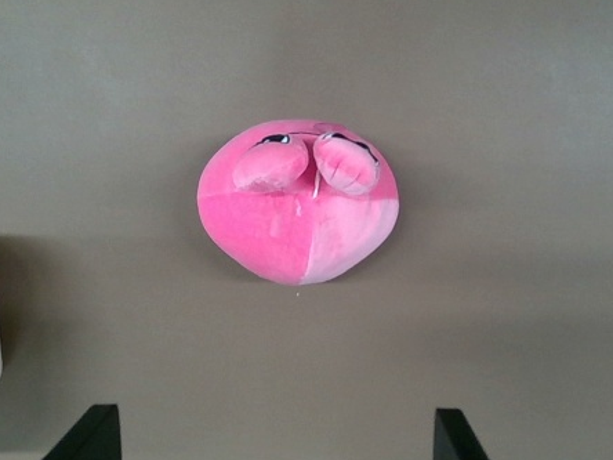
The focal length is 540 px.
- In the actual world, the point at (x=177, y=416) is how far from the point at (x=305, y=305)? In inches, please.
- Straight line: 7.8 in.
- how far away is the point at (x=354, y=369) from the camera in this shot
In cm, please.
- Its depth is about 60.6 cm.
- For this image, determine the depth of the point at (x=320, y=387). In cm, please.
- Around 61.0 cm.
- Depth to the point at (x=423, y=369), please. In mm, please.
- Maybe 604 mm.
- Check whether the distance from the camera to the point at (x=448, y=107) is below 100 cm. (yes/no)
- yes
